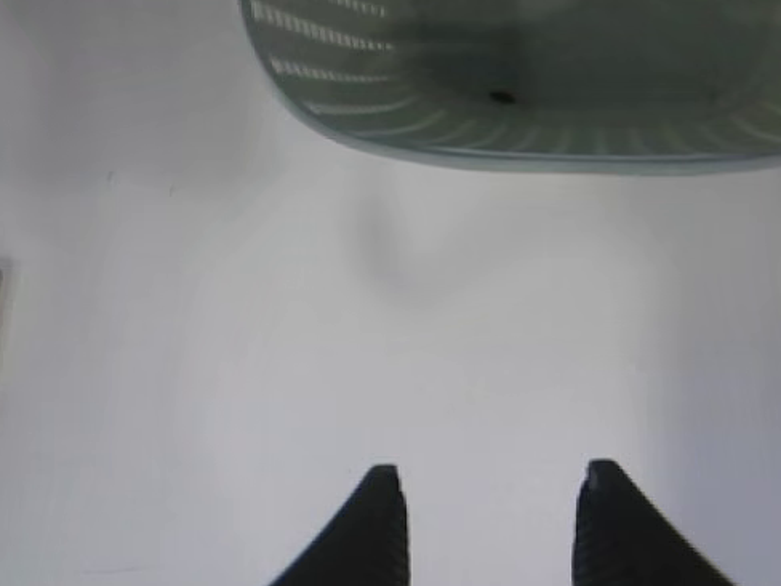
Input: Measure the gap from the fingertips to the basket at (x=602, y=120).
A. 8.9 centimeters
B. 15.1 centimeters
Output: B
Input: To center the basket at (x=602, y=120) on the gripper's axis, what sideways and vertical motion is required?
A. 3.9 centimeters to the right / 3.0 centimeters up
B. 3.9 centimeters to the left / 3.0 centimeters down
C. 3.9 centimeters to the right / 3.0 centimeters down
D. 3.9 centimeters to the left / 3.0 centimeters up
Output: A
